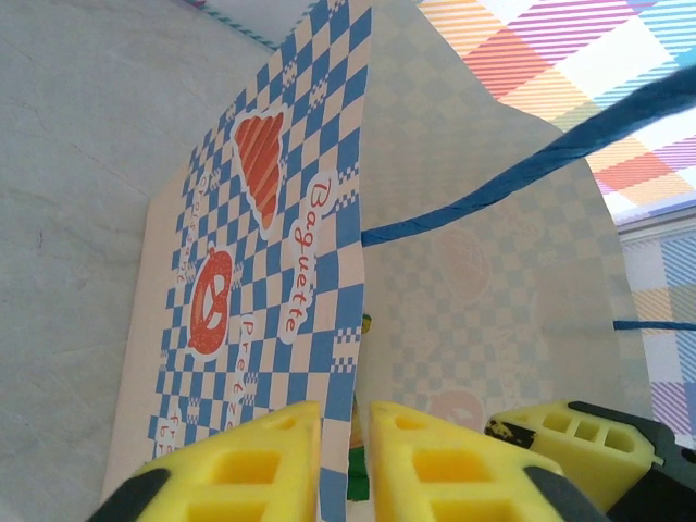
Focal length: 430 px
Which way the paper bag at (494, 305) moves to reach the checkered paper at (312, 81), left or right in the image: left.
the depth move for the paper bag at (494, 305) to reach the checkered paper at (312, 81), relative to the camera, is closer
